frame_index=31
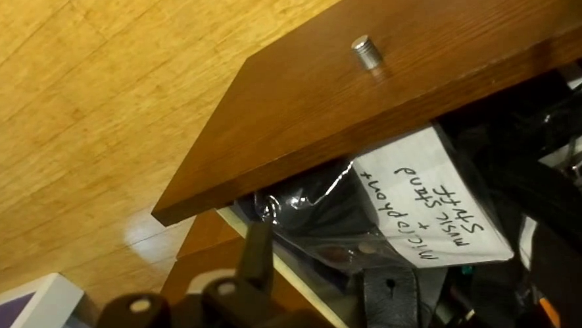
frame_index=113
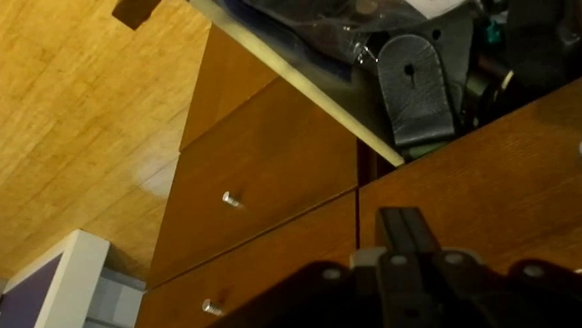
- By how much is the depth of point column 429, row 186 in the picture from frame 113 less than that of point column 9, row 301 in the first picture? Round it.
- 2.3 metres
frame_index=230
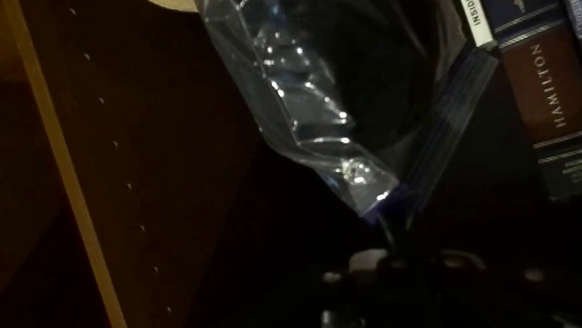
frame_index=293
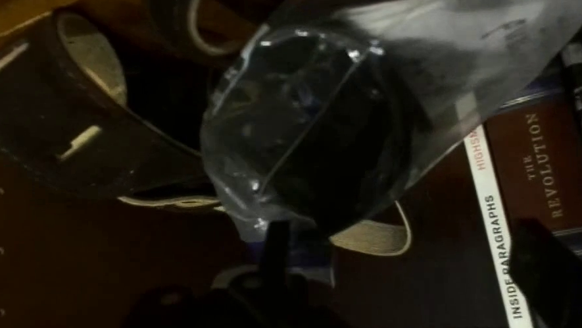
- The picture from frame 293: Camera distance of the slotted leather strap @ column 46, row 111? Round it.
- 0.2 metres
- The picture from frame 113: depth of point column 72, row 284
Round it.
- 2.4 metres
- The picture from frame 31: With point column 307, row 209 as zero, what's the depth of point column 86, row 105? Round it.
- 1.3 metres
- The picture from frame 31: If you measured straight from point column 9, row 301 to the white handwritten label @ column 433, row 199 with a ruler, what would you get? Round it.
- 2.9 metres
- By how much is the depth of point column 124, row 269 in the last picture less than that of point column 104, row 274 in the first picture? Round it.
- 2.0 metres
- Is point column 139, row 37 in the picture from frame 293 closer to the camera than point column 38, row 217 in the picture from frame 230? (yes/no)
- Yes
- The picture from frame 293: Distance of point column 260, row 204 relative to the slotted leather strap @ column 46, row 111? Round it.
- 0.1 metres
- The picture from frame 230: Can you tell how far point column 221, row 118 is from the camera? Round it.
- 0.5 metres
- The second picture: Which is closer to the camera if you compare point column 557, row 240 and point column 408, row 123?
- Point column 557, row 240
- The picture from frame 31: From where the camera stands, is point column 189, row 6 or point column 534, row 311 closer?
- Point column 534, row 311
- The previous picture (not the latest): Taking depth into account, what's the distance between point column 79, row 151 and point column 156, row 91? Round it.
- 0.1 metres
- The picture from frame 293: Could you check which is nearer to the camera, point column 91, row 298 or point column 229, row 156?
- Point column 229, row 156
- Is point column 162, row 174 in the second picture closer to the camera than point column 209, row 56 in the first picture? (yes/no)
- No
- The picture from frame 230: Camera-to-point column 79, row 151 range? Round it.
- 0.3 metres
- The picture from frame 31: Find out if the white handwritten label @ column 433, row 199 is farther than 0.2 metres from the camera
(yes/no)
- Yes
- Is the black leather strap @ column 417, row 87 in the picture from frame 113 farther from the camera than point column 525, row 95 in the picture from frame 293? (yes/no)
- Yes
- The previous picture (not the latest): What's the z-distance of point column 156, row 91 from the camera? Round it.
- 0.4 metres
